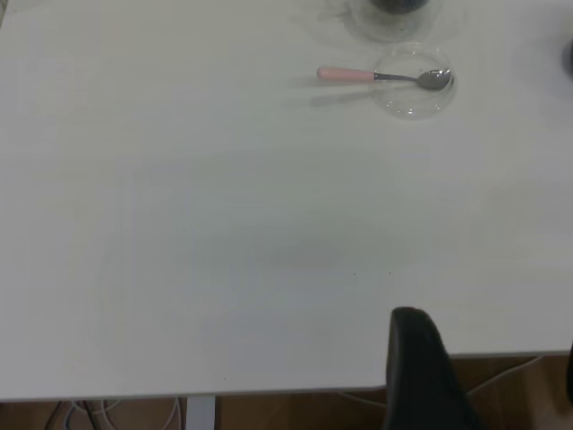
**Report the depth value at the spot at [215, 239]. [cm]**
50.5

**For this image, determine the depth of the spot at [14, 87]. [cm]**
58.4

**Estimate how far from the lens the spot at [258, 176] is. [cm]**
53.3

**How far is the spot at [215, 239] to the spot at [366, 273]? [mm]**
141

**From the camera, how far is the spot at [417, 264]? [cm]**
49.1

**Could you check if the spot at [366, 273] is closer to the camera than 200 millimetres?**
no

